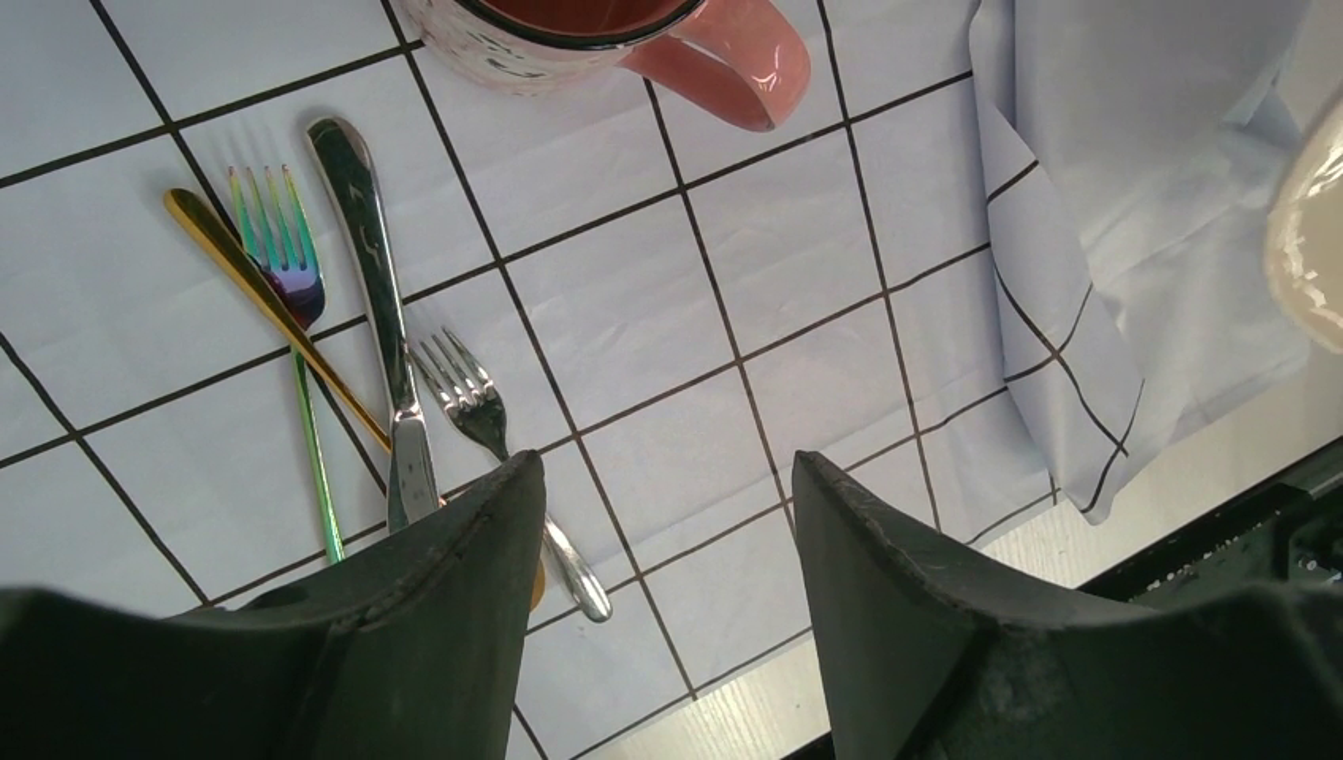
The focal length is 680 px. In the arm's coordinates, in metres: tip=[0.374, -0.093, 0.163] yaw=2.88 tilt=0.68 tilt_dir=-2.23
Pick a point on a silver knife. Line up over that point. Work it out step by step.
Silver knife: pixel (338, 146)
Where the gripper would land: (562, 334)
Error right in the picture: about -0.078 m
Error up in the picture: about 0.074 m
Picture right, in the arm's axes = (cos(yaw), sin(yaw)) = (cos(2.88), sin(2.88)) = (-0.966, 0.259)
Picture up, in the arm's axes = (-sin(yaw), cos(yaw)) = (-0.259, -0.966)
Move = error right * picture right + error up * picture up = -0.078 * (-0.966, 0.259) + 0.074 * (-0.259, -0.966) = (0.056, -0.092) m
New position = tip + move = (0.374, -0.093) + (0.056, -0.092) = (0.430, -0.185) m
Length of the move = sqrt(0.056^2 + (-0.092)^2) = 0.108 m
Lined up before moving (within 0.02 m)? 0.108 >= 0.02, so no
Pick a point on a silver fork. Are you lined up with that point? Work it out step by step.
Silver fork: pixel (460, 380)
Where the gripper would land: (562, 334)
Error right in the picture: about -0.043 m
Error up in the picture: about -0.017 m
Picture right, in the arm's axes = (cos(yaw), sin(yaw)) = (cos(2.88), sin(2.88)) = (-0.966, 0.259)
Picture up, in the arm's axes = (-sin(yaw), cos(yaw)) = (-0.259, -0.966)
Move = error right * picture right + error up * picture up = -0.043 * (-0.966, 0.259) + (-0.017) * (-0.259, -0.966) = (0.046, 0.005) m
New position = tip + move = (0.374, -0.093) + (0.046, 0.005) = (0.420, -0.088) m
Length of the move = sqrt(0.046^2 + 0.005^2) = 0.046 m
Lined up (within 0.02 m)? 0.046 >= 0.02, so no
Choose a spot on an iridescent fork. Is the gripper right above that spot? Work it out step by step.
Iridescent fork: pixel (287, 260)
Where the gripper would land: (562, 334)
Error right in the picture: about -0.100 m
Error up in the picture: about 0.034 m
Picture right, in the arm's axes = (cos(yaw), sin(yaw)) = (cos(2.88), sin(2.88)) = (-0.966, 0.259)
Picture up, in the arm's axes = (-sin(yaw), cos(yaw)) = (-0.259, -0.966)
Move = error right * picture right + error up * picture up = -0.100 * (-0.966, 0.259) + 0.034 * (-0.259, -0.966) = (0.088, -0.059) m
New position = tip + move = (0.374, -0.093) + (0.088, -0.059) = (0.462, -0.152) m
Length of the move = sqrt(0.088^2 + (-0.059)^2) = 0.106 m
Lined up (within 0.02 m)? 0.106 >= 0.02, so no
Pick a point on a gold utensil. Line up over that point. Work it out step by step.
Gold utensil: pixel (184, 205)
Where the gripper would land: (562, 334)
Error right in the picture: about -0.128 m
Error up in the picture: about 0.055 m
Picture right, in the arm's axes = (cos(yaw), sin(yaw)) = (cos(2.88), sin(2.88)) = (-0.966, 0.259)
Picture up, in the arm's axes = (-sin(yaw), cos(yaw)) = (-0.259, -0.966)
Move = error right * picture right + error up * picture up = -0.128 * (-0.966, 0.259) + 0.055 * (-0.259, -0.966) = (0.109, -0.086) m
New position = tip + move = (0.374, -0.093) + (0.109, -0.086) = (0.483, -0.179) m
Length of the move = sqrt(0.109^2 + (-0.086)^2) = 0.139 m
Lined up before moving (within 0.02 m)? 0.139 >= 0.02, so no
